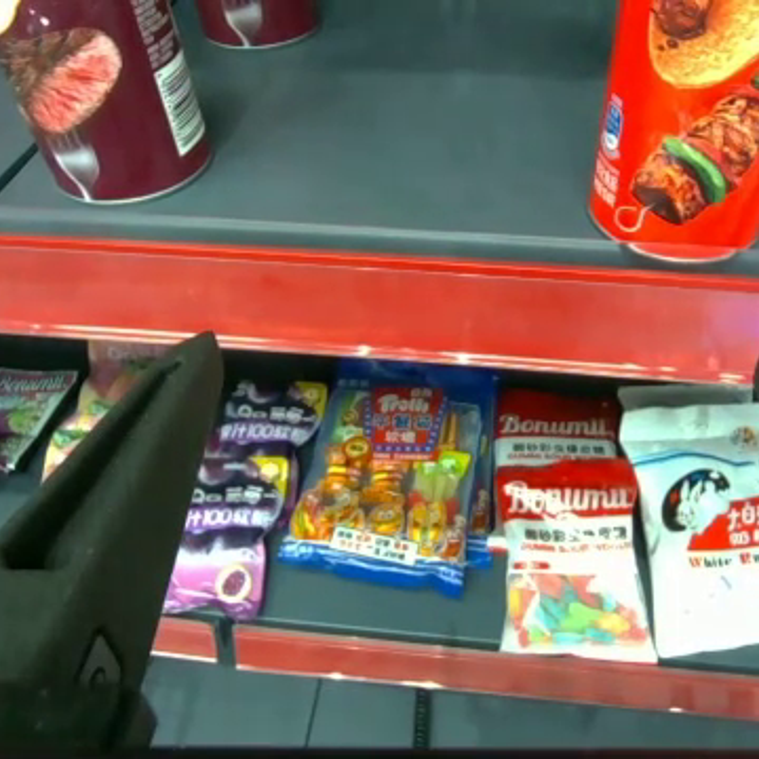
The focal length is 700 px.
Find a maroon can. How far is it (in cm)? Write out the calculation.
Location: (89, 53)
Opposite edges: (21, 110), (183, 63)
Size in the image = √((183 − 21)² + (110 − 63)²) = 169 px
True size ≈ 6.2 cm
Distance from the camera = focal length × true size / size in the image = 700 × 6.2 / 169 = 25.7 cm
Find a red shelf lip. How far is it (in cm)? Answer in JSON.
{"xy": [633, 686], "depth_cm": 56.8}
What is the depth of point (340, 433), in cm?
65.1
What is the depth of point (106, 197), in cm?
27.6
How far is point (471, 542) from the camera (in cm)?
60.2
